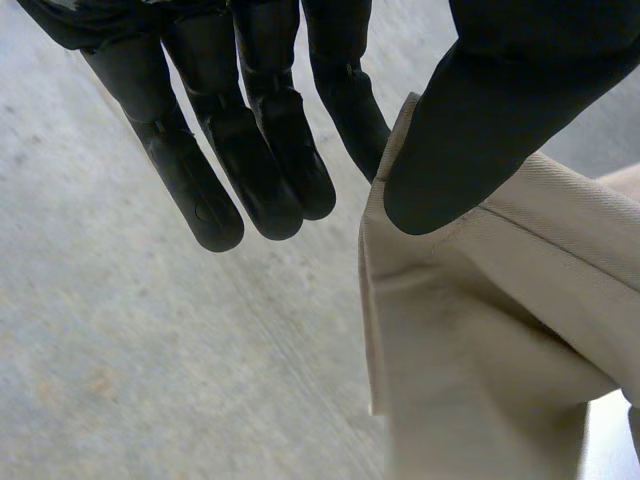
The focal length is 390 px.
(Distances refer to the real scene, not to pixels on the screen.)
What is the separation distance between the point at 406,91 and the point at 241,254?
0.56 meters

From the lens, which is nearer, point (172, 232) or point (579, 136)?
point (172, 232)

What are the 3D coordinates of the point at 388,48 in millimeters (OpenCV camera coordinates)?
(164, -472, 946)

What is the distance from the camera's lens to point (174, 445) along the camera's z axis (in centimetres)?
56.6

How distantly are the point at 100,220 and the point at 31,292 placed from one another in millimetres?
140

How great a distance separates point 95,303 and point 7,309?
109 mm

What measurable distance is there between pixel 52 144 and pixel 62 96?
92 mm

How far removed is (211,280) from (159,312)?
9.4cm

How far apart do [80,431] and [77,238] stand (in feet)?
0.91

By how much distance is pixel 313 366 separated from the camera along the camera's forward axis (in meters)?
0.67

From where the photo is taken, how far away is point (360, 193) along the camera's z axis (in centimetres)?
79.9

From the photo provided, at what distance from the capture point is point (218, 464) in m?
0.58

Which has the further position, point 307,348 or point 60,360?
point 307,348

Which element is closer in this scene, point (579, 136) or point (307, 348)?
point (307, 348)

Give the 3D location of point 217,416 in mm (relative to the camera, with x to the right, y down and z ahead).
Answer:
(-158, 264, 595)

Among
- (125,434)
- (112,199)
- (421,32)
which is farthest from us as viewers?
(421,32)

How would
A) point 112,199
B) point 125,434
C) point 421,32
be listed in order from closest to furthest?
1. point 125,434
2. point 112,199
3. point 421,32

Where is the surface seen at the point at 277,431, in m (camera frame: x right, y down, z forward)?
(-0.069, 0.297, 0.617)

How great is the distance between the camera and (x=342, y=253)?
745mm

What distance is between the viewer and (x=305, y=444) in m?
0.62

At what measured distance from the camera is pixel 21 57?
652 millimetres

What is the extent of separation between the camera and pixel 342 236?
0.76m

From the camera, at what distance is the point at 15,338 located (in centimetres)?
54.0
